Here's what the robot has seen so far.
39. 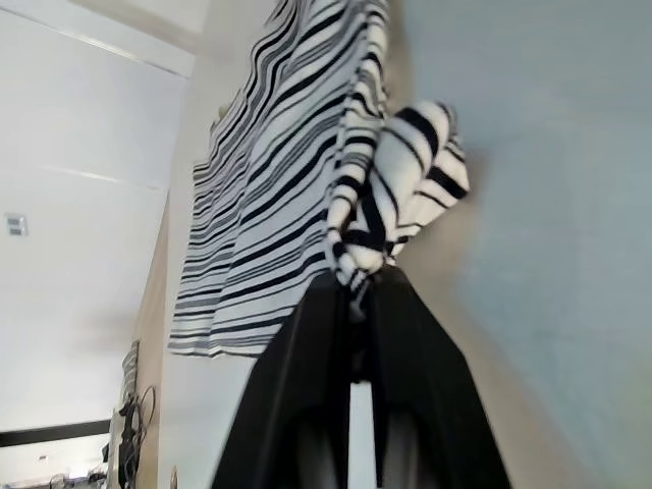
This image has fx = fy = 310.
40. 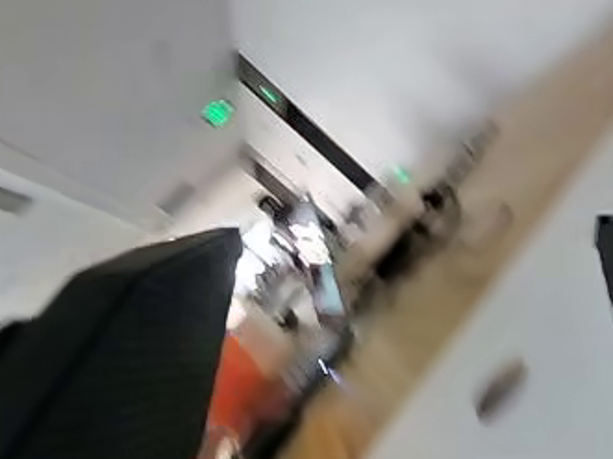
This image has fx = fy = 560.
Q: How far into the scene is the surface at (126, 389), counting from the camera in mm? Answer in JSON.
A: {"estimate_mm": 69}
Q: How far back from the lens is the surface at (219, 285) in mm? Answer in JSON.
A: {"estimate_mm": 92}
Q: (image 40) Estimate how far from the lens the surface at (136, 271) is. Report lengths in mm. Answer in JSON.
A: {"estimate_mm": 74}
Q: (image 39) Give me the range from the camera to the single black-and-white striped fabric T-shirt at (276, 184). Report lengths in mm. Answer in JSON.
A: {"estimate_mm": 192}
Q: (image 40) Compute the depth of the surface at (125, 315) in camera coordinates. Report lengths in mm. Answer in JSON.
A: {"estimate_mm": 69}
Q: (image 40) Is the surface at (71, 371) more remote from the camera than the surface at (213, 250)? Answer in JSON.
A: {"estimate": false}
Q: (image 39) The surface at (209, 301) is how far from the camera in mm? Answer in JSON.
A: {"estimate_mm": 272}
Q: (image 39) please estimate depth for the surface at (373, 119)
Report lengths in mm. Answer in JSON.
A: {"estimate_mm": 110}
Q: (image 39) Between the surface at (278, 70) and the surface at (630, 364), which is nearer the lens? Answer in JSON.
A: {"estimate": "surface at (630, 364)"}
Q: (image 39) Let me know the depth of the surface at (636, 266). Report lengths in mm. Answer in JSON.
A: {"estimate_mm": 69}
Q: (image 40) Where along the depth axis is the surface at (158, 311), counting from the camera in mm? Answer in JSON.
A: {"estimate_mm": 75}
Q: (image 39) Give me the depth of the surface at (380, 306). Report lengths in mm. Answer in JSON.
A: {"estimate_mm": 68}
